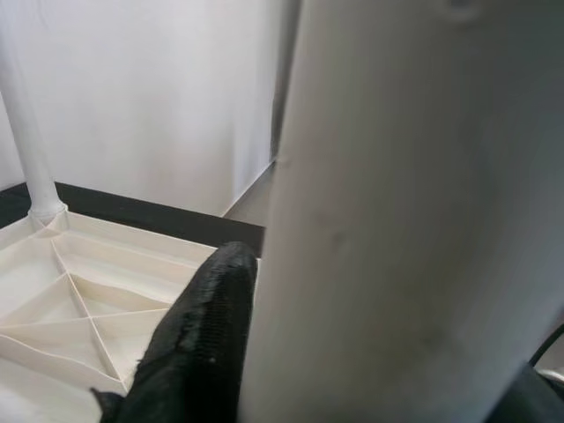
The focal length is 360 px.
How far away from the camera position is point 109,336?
357 millimetres

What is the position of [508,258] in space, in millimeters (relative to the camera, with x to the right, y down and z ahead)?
(33, 7, 52)

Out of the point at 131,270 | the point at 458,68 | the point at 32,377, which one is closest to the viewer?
the point at 458,68

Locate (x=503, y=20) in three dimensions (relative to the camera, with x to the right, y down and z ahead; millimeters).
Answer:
(26, -23, 43)

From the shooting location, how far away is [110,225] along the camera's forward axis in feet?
1.701

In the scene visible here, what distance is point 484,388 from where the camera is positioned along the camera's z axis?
6.1cm

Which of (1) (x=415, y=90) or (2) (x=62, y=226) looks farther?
(2) (x=62, y=226)

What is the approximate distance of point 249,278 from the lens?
0.082m

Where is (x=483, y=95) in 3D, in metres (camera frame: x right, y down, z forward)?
(0.025, -0.014, 0.045)

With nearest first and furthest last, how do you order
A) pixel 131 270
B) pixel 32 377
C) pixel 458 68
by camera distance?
pixel 458 68 → pixel 32 377 → pixel 131 270

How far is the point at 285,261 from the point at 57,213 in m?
0.561

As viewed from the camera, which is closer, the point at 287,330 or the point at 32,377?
the point at 287,330

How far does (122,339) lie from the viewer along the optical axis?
0.355 meters

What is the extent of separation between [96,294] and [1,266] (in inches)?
5.17

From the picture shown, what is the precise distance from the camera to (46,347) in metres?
0.339

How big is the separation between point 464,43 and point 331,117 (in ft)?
0.063

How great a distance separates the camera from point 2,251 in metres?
0.454

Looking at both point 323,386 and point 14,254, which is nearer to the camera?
point 323,386

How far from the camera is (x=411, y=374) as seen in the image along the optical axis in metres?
0.058

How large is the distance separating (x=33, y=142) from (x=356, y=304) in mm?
561

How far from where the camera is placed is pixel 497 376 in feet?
0.200

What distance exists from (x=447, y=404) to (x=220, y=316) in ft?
0.142
